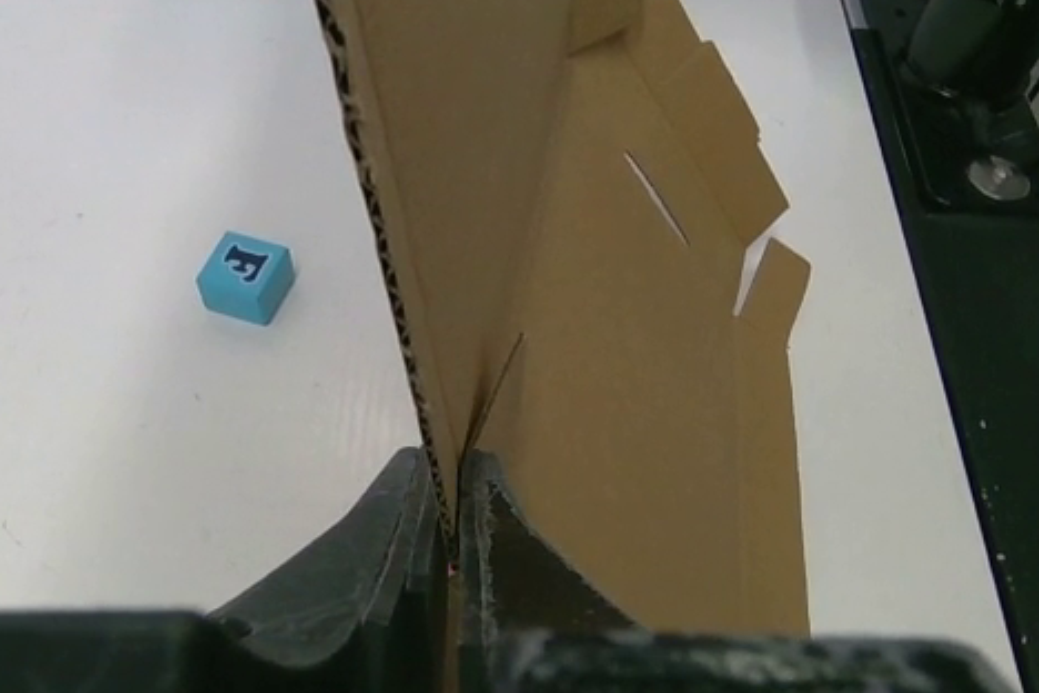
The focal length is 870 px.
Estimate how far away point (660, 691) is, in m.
0.033
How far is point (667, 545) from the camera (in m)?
0.242
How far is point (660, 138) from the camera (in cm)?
33.2
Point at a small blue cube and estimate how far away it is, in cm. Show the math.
Pixel: (245, 278)
Endpoints: (203, 264), (288, 291)
Size in pixels = √((288 − 203)² + (291 − 264)²) = 89 px
Physical size ≈ 3.5 cm
Distance = focal length × physical size ÷ size in pixels = 870 × 3.5 ÷ 89 = 34.2 cm
